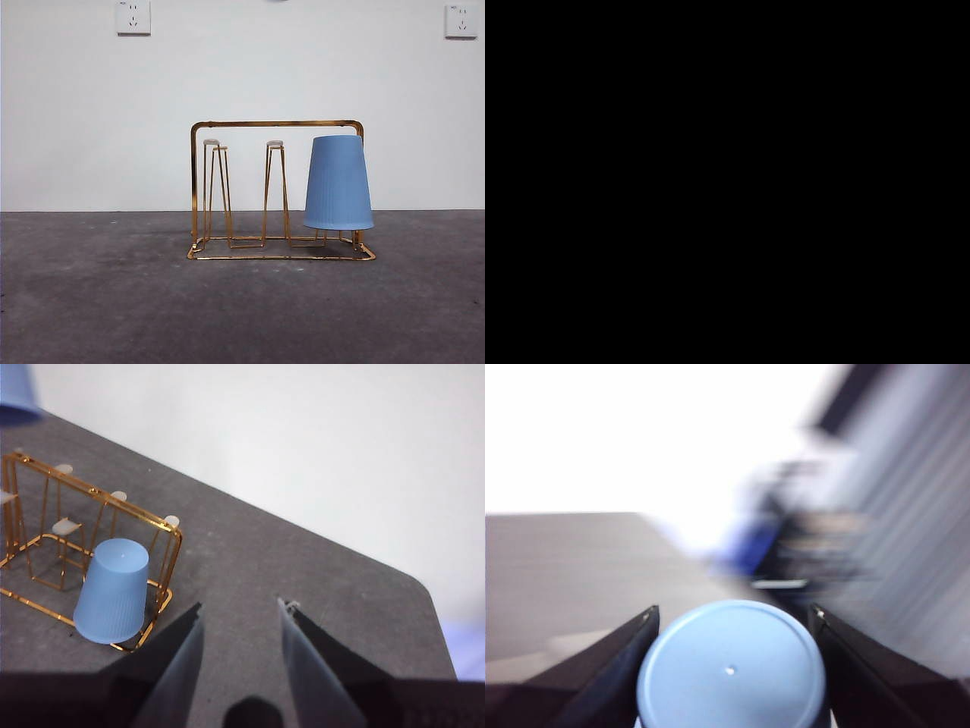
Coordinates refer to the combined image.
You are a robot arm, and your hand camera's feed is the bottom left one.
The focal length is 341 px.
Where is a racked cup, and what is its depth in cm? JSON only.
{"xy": [114, 592], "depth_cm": 36.3}
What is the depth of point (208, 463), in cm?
82.8
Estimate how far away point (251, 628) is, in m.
0.554
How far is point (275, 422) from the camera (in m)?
0.745
